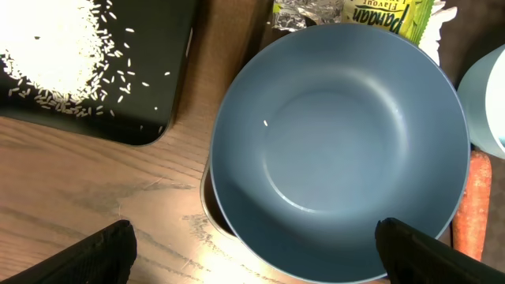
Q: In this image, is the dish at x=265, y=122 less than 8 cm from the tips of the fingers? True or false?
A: false
